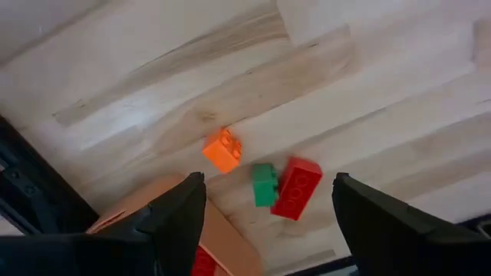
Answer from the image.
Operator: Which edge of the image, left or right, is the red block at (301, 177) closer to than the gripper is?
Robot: Right.
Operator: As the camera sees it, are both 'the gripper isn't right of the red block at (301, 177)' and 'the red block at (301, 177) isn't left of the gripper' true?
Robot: Yes.
